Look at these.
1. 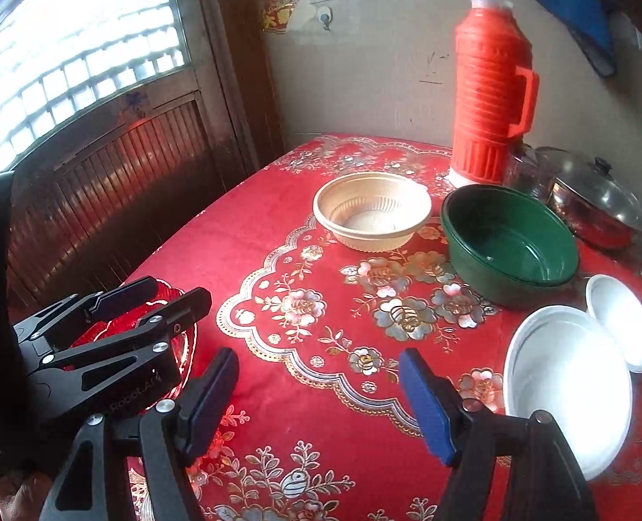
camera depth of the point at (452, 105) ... 48.3 centimetres
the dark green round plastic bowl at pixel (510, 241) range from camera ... 30.2 centimetres
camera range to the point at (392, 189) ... 36.7 centimetres
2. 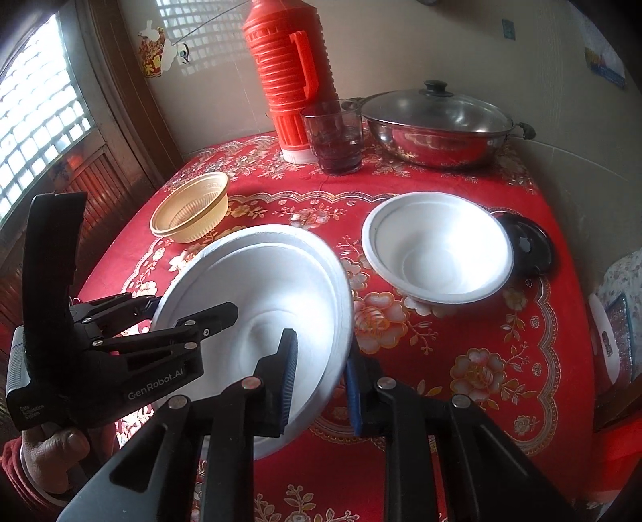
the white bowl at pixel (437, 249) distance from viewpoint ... 22.6 centimetres
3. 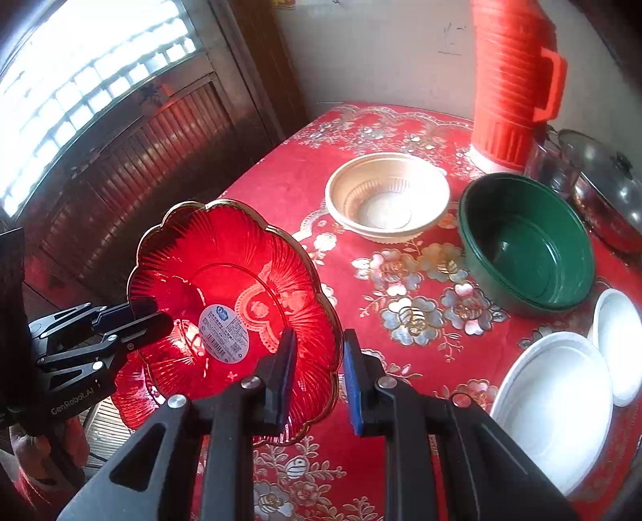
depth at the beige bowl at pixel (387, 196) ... 31.7 centimetres
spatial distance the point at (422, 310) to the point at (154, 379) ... 24.1 centimetres
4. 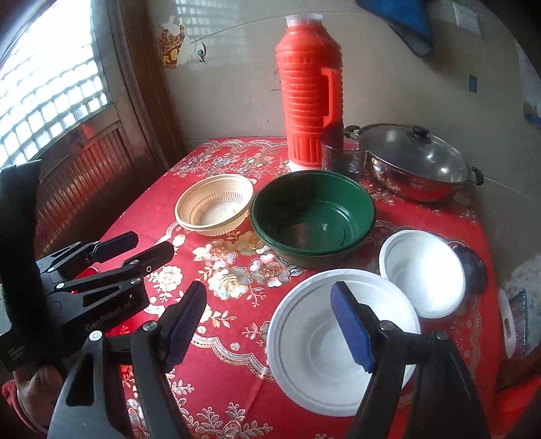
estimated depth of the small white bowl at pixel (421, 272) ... 23.4 centimetres
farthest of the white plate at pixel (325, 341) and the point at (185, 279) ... the point at (185, 279)
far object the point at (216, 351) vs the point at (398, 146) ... the point at (398, 146)
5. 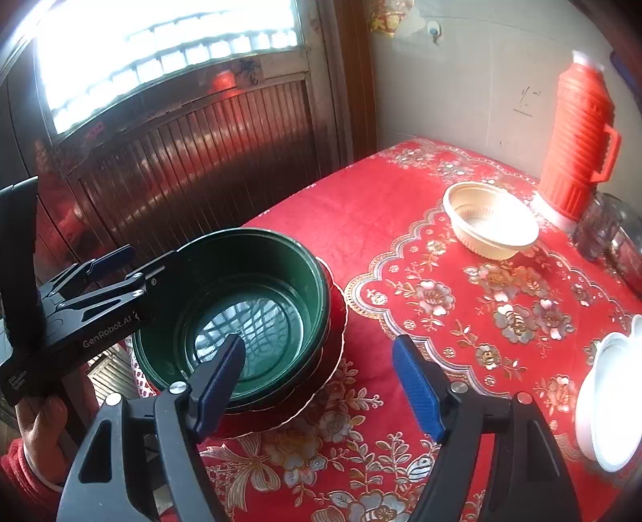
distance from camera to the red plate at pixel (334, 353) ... 17.5 centimetres
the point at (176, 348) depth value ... 20.6 centimetres
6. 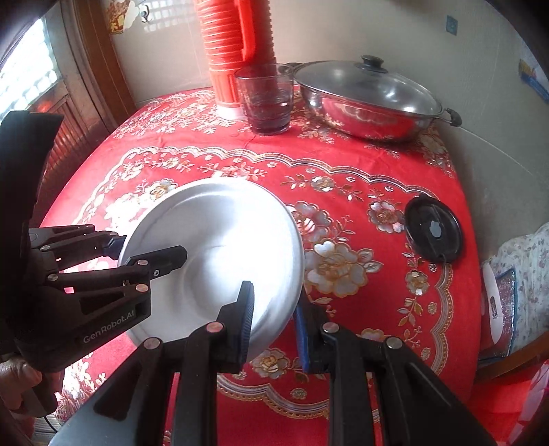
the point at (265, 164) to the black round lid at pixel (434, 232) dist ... 22.6 centimetres
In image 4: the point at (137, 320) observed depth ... 25.4 centimetres
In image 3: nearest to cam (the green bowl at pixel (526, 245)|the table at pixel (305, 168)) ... the green bowl
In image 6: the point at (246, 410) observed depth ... 12.6 centimetres
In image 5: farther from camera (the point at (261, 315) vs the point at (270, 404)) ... the point at (261, 315)
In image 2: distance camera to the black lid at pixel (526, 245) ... 19.2 centimetres
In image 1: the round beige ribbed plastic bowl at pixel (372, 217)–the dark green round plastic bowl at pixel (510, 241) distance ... 20.1 centimetres
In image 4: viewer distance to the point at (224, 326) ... 24.2 centimetres
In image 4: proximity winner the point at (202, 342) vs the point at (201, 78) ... the point at (202, 342)
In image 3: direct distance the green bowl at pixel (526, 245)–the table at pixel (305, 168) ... 36.6 centimetres
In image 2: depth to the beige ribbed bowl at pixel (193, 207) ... 39.2 centimetres
